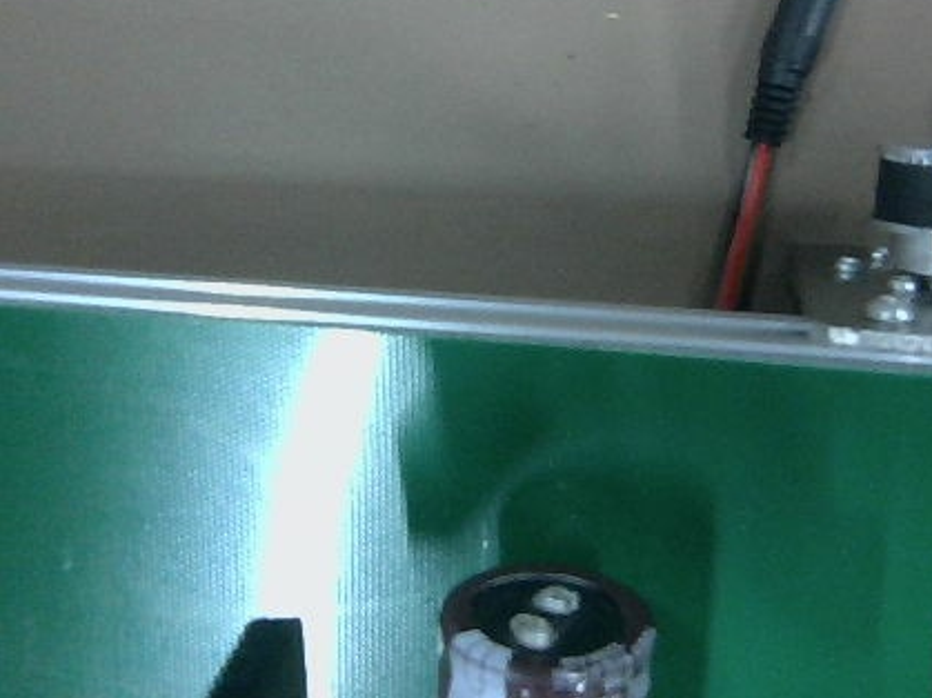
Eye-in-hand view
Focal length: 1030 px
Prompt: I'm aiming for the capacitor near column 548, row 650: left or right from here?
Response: left

